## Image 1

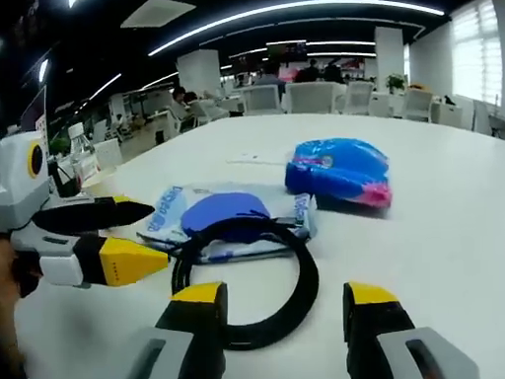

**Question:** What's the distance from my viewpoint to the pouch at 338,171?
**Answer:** ~9.4 in

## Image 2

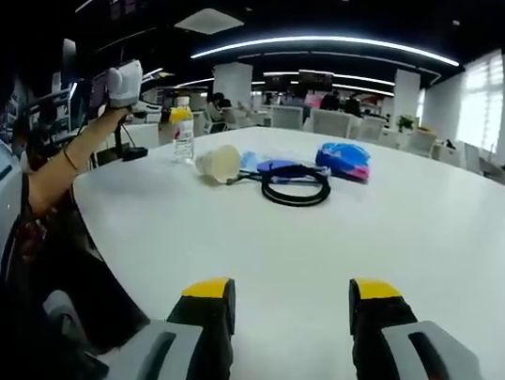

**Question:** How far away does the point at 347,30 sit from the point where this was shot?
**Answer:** ~110.5 in

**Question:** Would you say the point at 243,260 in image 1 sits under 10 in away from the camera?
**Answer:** yes

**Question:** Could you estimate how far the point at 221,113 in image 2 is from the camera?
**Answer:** ~132.2 in

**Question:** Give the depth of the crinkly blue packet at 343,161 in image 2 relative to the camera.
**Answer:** ~16.7 in

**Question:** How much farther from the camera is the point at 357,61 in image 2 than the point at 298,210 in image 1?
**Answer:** 151.6 in

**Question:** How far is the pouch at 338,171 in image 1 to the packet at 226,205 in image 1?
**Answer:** ~5.7 in

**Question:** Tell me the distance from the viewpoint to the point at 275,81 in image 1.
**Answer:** ~92.2 in

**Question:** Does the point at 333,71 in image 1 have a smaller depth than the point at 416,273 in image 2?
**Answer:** no

